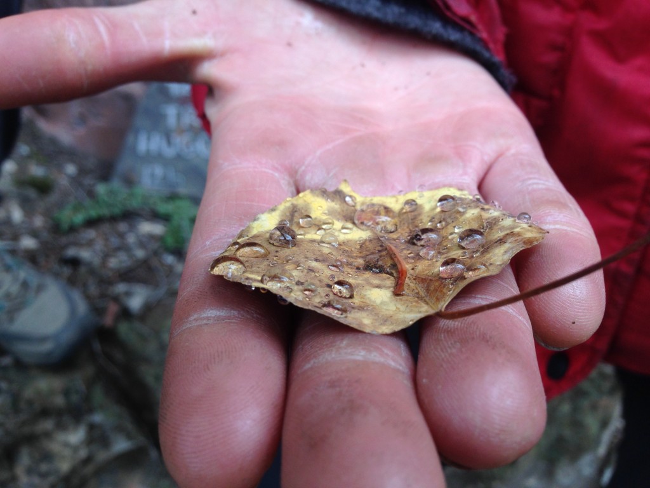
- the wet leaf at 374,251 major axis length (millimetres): 55
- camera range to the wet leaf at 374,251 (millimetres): 120
